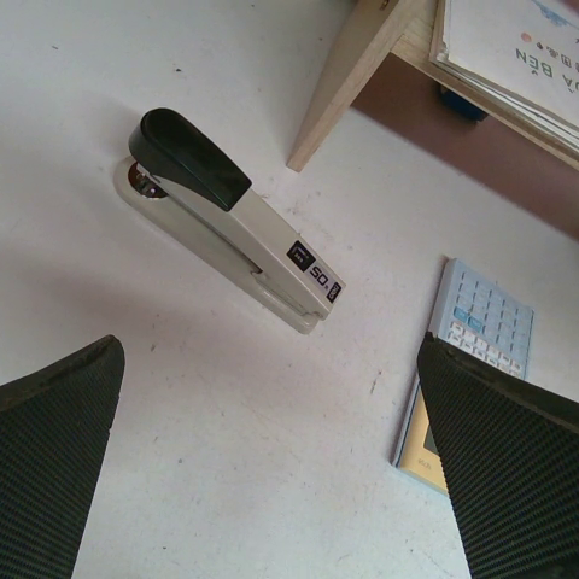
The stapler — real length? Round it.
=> 14 centimetres
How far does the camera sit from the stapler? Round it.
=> 25 centimetres
